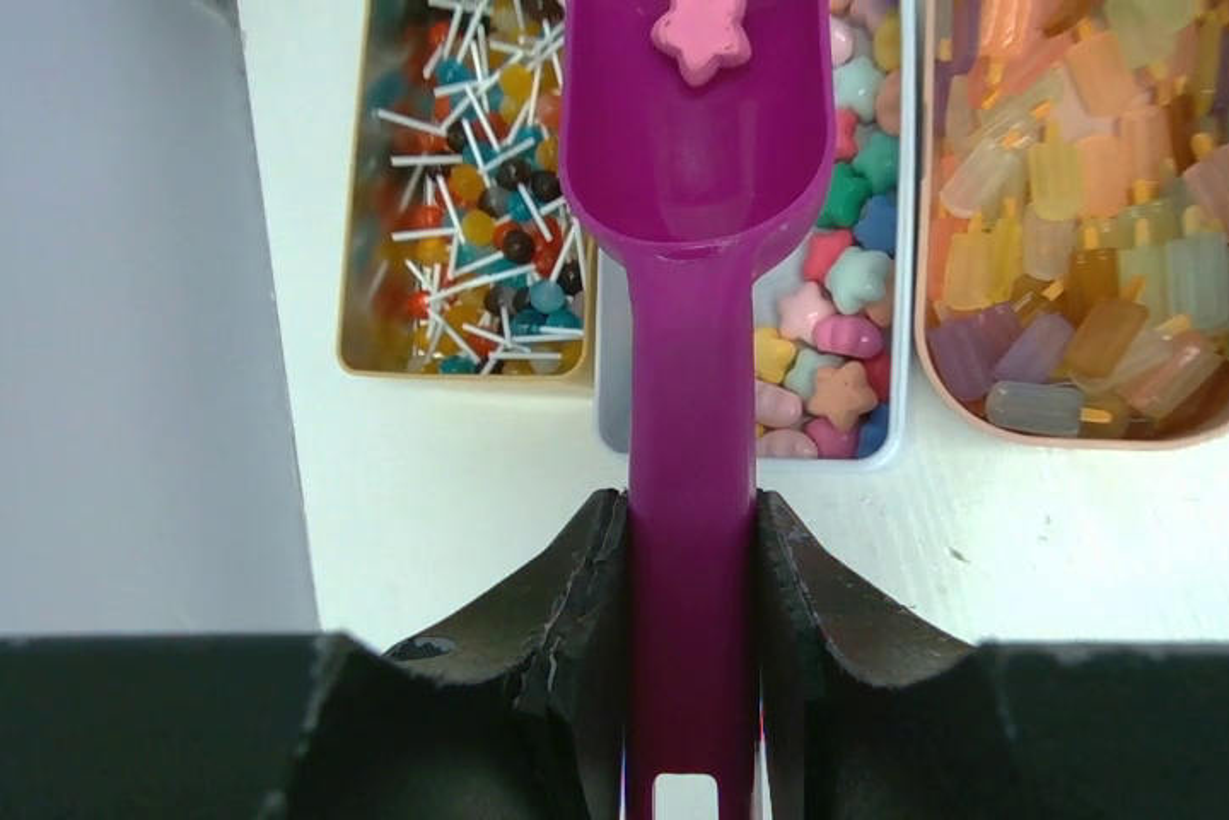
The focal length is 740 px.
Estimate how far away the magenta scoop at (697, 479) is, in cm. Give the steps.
Physical size ≈ 13.5 cm
Opposite edges: (697, 89), (697, 773)
Size in pixels = 773 − 89 = 684 px
Distance = focal length × physical size ÷ size in pixels = 740 × 13.5 ÷ 684 = 14.6 cm
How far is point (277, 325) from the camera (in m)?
0.390
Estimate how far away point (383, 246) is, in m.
0.326
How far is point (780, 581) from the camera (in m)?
0.096
